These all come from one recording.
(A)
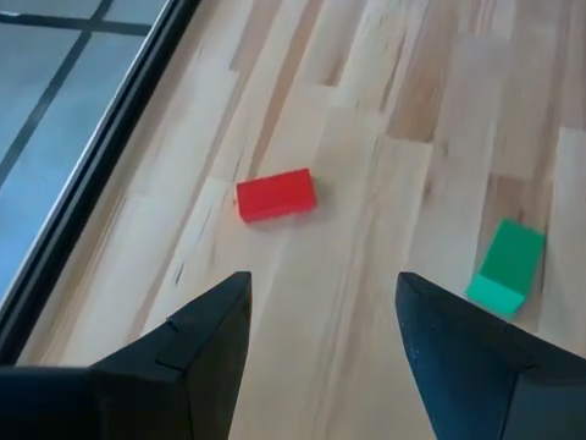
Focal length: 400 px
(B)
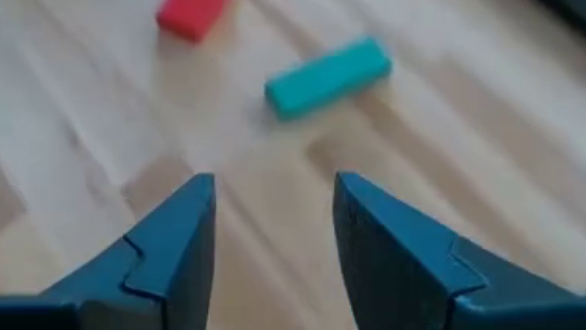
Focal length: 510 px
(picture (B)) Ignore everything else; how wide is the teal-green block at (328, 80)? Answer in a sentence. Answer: The real-world width of the teal-green block at (328, 80) is close to 2.7 cm.
